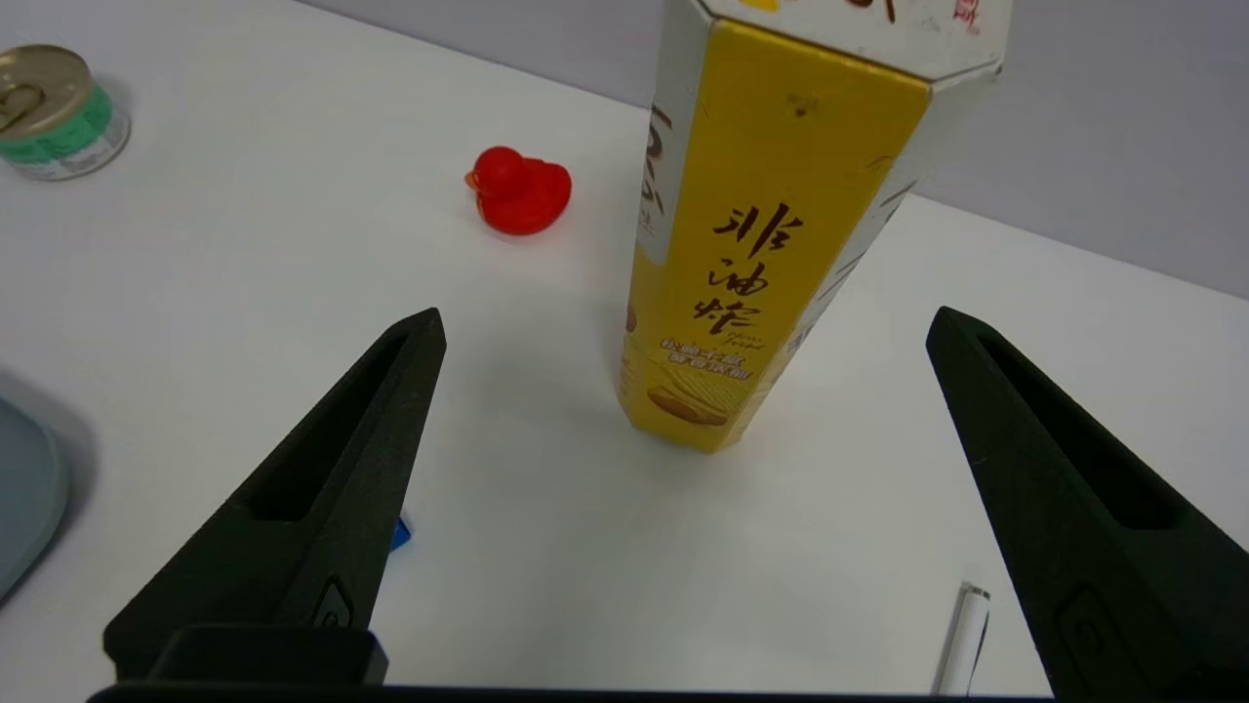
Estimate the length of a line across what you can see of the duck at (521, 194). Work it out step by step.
Physical size ≈ 5.3 cm
Endpoints: (466, 175), (564, 210)
Apparent size = √((564 - 466)² + (210 - 175)²) = 104 px
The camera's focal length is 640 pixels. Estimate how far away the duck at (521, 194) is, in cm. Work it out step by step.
Depth = focal length × physical size / apparent size = 640 × 5.3 / 104 = 32.6 cm
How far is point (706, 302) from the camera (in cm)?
18.0
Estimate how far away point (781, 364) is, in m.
0.208
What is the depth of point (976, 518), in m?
0.285
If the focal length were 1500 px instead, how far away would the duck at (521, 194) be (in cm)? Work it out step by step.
Depth = focal length × physical size / apparent size = 1500 × 5.3 / 104 = 76.4 cm
